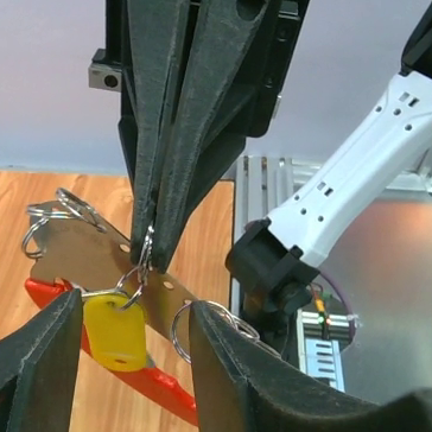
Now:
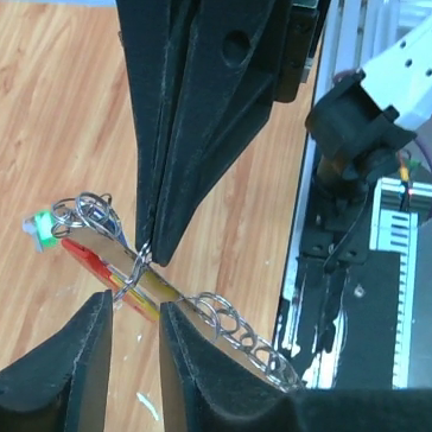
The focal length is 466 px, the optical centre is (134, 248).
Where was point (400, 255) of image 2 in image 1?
[329, 381]
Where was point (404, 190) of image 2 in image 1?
[322, 320]
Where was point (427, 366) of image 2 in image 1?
out of view
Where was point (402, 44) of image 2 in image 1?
[296, 197]
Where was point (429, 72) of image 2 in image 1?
[320, 218]
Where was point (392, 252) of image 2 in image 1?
[321, 378]
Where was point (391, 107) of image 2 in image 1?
[295, 246]
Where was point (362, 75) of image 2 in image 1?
[268, 221]
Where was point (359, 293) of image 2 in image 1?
hidden
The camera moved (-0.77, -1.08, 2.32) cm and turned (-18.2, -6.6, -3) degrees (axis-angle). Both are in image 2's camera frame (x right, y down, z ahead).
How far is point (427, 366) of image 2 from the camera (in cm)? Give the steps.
Same point in image 1: out of view, so can't triangulate
Estimated depth ≈ 45.7 cm
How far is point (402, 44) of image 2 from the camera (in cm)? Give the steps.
Same point in image 1: (296, 197)
Lens distortion: too large to triangulate
Estimated depth ≈ 38.6 cm
